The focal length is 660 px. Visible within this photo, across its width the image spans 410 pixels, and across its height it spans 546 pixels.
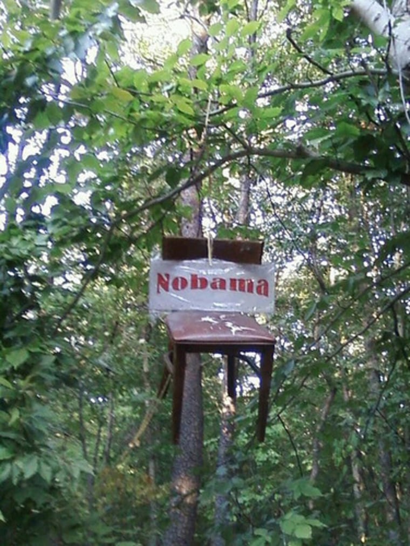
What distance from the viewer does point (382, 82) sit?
6.91 feet

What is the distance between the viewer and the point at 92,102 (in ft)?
6.06

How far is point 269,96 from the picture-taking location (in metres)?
2.67

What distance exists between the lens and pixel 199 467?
2973mm

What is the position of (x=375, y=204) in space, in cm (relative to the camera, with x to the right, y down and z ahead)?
(133, -53, 515)

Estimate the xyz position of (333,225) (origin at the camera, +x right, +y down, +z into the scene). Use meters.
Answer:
(0.58, -0.22, 2.99)

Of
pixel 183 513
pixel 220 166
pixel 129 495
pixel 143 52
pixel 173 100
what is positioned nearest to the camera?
pixel 173 100

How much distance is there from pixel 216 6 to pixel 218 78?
530mm

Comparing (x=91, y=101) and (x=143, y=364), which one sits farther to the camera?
(x=143, y=364)

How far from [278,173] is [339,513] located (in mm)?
1456

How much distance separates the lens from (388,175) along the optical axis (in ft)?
6.81

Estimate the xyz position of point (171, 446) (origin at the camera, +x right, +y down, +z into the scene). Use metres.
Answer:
(-0.36, 1.84, 7.01)

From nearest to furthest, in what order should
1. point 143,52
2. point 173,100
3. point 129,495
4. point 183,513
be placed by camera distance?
1. point 173,100
2. point 129,495
3. point 183,513
4. point 143,52

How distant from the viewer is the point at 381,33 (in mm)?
2105

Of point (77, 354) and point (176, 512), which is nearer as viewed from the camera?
point (77, 354)

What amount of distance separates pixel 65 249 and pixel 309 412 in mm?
4540

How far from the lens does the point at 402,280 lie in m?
2.88

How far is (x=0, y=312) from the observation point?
2.24 metres

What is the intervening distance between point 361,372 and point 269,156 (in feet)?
3.60

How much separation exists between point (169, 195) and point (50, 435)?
0.93 metres

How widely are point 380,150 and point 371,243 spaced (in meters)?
2.55

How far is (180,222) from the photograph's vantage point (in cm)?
297

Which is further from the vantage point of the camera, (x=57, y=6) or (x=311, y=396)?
(x=311, y=396)
